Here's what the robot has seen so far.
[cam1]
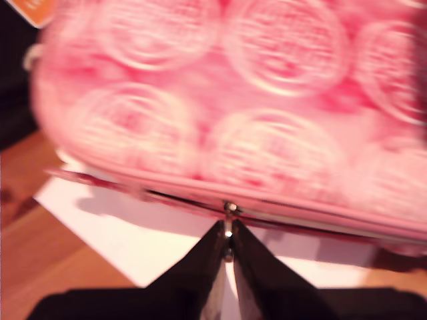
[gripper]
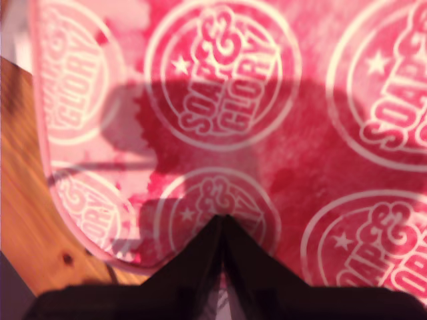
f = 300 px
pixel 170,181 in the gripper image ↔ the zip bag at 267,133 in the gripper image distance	4.6 cm.
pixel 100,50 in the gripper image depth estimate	12.5 cm.
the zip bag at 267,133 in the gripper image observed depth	11.6 cm.
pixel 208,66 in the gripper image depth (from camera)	11.5 cm.
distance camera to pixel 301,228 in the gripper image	11.8 cm.
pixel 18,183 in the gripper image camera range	18.3 cm.
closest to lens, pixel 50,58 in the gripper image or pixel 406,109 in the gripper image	Pixel 406,109 in the gripper image.
